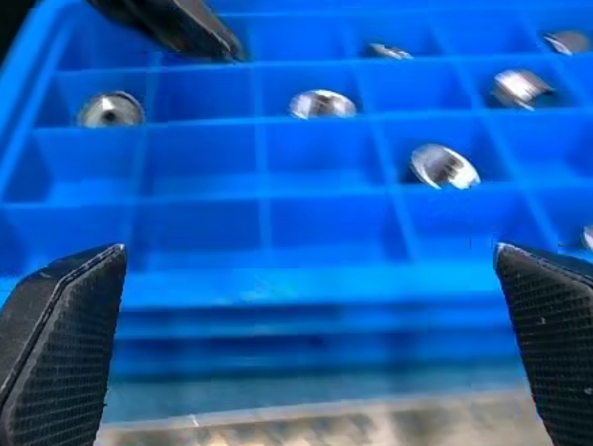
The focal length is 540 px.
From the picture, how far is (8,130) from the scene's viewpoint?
21.6cm

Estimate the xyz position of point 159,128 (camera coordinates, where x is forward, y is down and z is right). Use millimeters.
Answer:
(232, -42, -61)

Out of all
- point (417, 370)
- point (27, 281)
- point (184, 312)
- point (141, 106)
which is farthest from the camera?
point (141, 106)

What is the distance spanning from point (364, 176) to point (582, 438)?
0.586ft

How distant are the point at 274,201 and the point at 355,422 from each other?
3.35 inches

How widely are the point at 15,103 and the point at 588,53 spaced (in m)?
0.283

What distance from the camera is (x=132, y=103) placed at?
0.821 feet

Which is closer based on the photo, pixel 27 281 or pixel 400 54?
pixel 27 281

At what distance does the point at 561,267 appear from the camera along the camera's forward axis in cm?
8.8

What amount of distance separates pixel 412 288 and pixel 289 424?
0.205 ft

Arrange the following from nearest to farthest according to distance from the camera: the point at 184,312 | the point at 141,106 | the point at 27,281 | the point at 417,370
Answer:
the point at 27,281, the point at 184,312, the point at 417,370, the point at 141,106

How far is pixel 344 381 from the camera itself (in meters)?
0.199

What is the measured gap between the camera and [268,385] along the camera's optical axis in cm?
19.8

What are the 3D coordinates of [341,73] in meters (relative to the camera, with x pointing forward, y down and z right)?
(0.271, -0.076, 0.023)

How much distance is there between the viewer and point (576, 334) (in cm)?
8.2

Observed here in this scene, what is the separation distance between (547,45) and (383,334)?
215 millimetres

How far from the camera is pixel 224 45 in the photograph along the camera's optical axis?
0.129 m

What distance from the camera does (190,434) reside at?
0.173 meters

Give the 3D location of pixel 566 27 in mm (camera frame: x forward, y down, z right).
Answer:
(311, -111, 153)

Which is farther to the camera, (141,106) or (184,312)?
(141,106)

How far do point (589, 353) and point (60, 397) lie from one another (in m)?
0.074

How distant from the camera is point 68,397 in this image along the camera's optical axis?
71 millimetres
